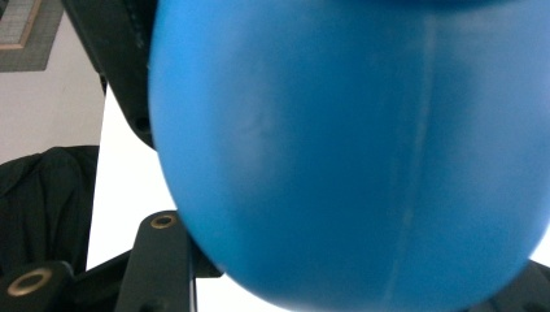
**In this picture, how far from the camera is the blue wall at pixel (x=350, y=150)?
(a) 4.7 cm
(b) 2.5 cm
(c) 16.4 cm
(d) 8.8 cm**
a

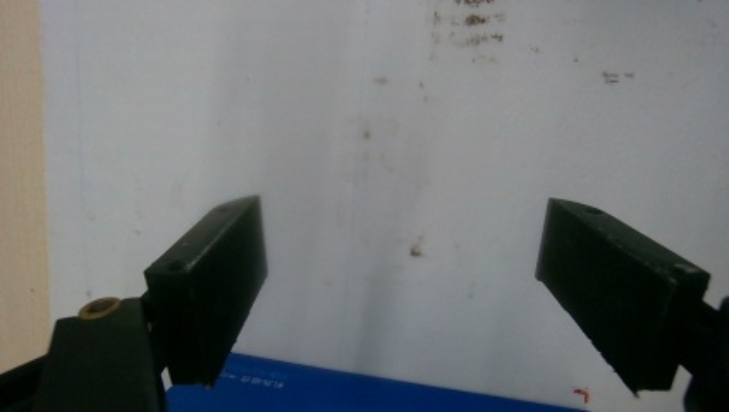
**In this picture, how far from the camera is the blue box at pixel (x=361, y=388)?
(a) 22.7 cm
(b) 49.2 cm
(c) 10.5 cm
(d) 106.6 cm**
a

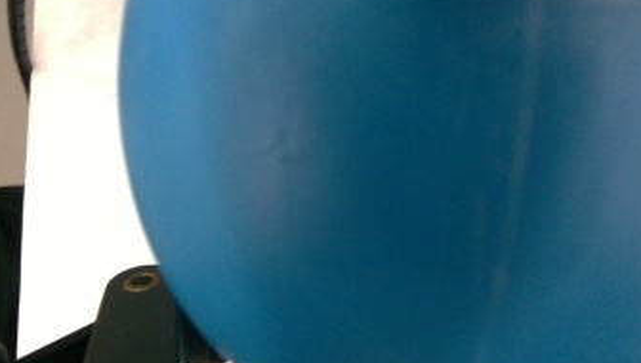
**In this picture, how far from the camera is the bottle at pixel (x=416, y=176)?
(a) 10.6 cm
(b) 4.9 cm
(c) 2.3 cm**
b

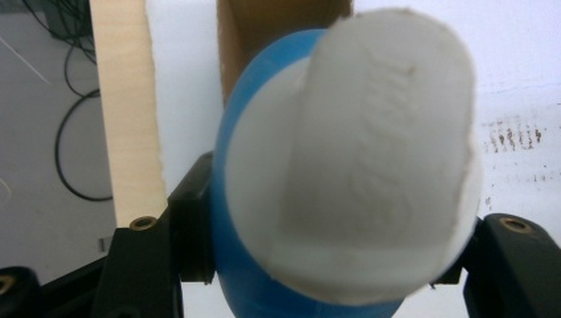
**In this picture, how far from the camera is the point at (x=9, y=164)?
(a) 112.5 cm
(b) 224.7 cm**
a

